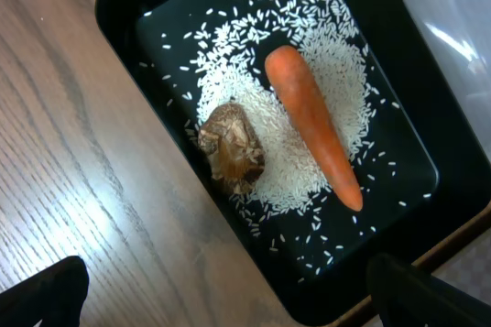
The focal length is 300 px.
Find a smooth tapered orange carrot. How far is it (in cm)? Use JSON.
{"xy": [290, 76], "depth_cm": 20.9}
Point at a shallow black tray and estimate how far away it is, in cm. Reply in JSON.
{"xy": [434, 150], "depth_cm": 25.1}
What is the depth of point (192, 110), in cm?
22.7
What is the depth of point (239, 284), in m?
0.24
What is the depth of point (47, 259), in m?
0.22
